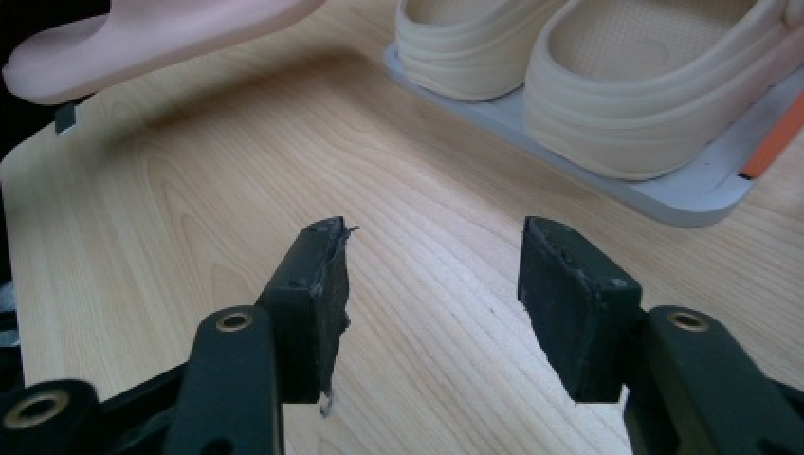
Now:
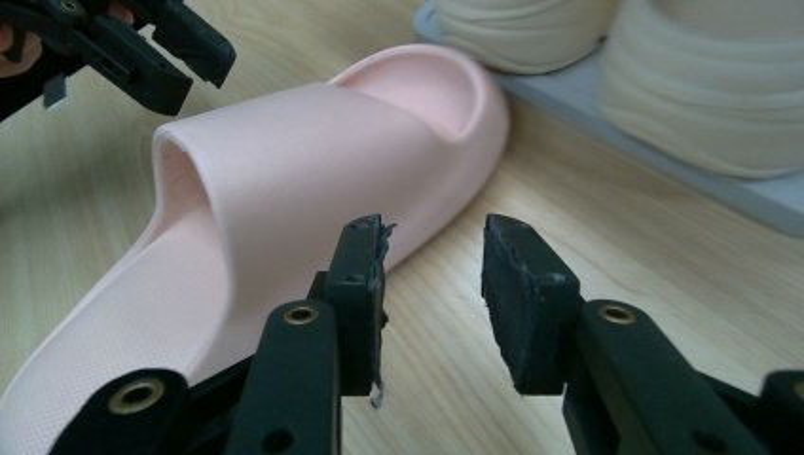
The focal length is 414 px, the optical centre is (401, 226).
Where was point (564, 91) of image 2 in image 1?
[502, 115]
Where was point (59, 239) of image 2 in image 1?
[77, 249]
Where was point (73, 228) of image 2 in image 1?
[88, 238]
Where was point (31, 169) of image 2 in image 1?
[46, 189]
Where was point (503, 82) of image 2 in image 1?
[455, 108]
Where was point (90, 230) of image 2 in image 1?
[104, 239]
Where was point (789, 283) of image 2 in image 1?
[661, 258]
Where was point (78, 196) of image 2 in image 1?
[92, 211]
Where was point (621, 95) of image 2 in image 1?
[535, 119]
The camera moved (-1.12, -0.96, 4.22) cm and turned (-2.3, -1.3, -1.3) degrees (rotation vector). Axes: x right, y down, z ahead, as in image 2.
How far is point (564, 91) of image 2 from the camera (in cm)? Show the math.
Same point in image 1: (502, 115)
Lens distortion: small
Without the rotation = (502, 115) rotated by (2.3, 1.3, 1.3) degrees = (516, 99)
Disparity in x = 516 - 564 = -48 px
Pixels from centre = 516 - 401 = 115 px
Depth = (focal length × move right - pixels from centre × move ahead) / disparity = (414 × (-1.12) - 115 × 4.22) / (-48) = (-463.68 - 485.3) / (-48) = -948.98 / (-48) = 19.8 cm
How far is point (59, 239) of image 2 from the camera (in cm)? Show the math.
Same point in image 1: (77, 249)
Lens distortion: small
Without the rotation = (77, 249) rotated by (2.3, 1.3, 1.3) degrees = (92, 225)
Disparity in x = 92 - 59 = 33 px
Pixels from centre = 92 - 401 = -309 px
Depth = (focal length × move right - pixels from centre × move ahead) / disparity = (414 × (-1.12) - (-309) × 4.22) / 33 = (-463.68 - (-1303.98)) / 33 = 840.3 / 33 = 25.5 cm
